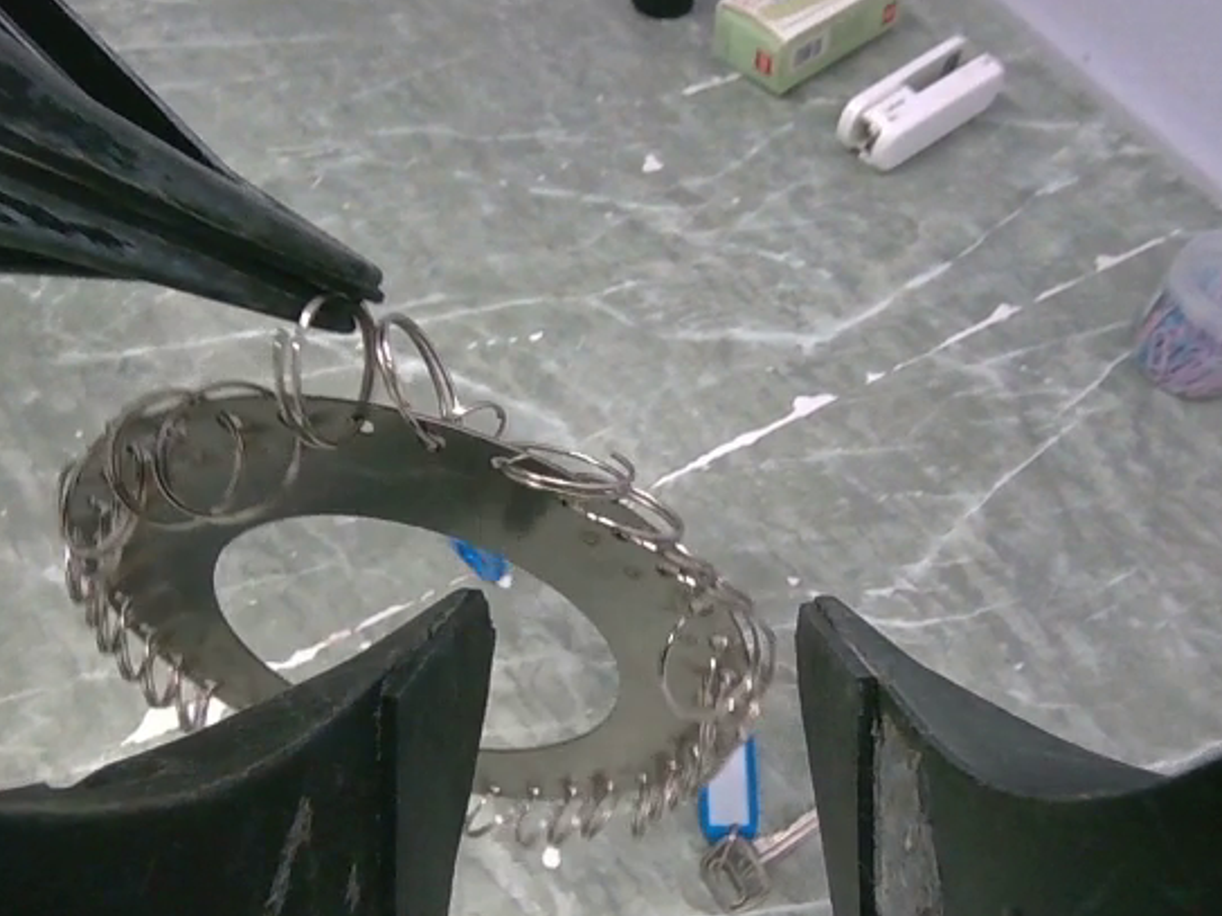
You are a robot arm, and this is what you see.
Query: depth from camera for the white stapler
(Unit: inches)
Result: About 19.3 inches
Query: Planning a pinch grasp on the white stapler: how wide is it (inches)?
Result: About 1.7 inches
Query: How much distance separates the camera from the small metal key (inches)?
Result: About 12.5 inches
